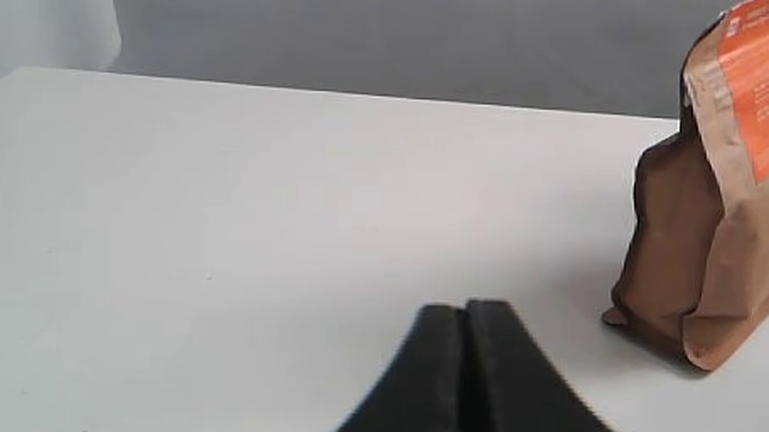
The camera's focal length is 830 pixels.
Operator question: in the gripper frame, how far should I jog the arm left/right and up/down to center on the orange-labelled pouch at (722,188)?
0.113m to the right; 0.059m down.

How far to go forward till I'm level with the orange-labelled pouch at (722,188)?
0.233m.

